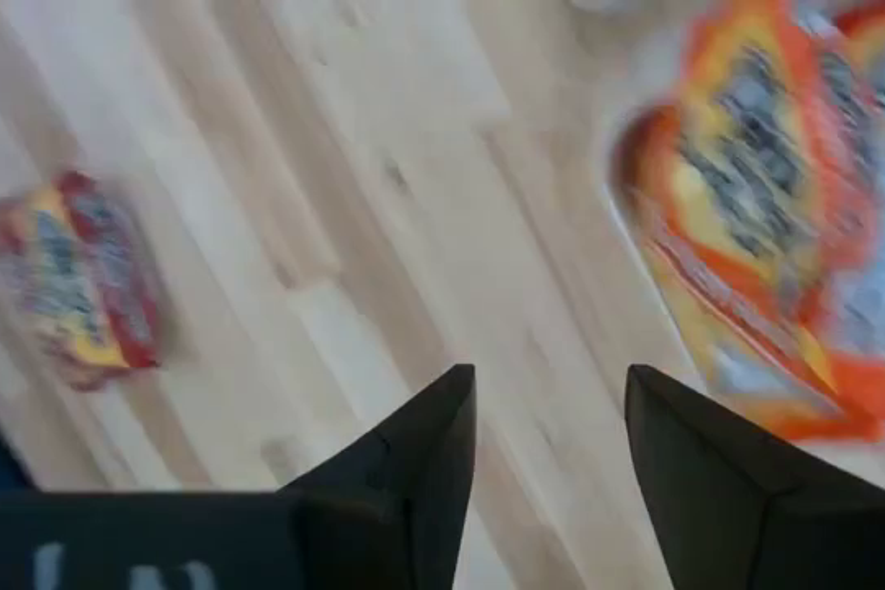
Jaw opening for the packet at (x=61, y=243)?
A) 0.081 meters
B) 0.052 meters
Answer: A) 0.081 meters
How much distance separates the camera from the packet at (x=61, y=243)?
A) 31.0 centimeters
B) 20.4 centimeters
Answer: A) 31.0 centimeters
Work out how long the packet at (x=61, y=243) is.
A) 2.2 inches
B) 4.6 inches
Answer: B) 4.6 inches
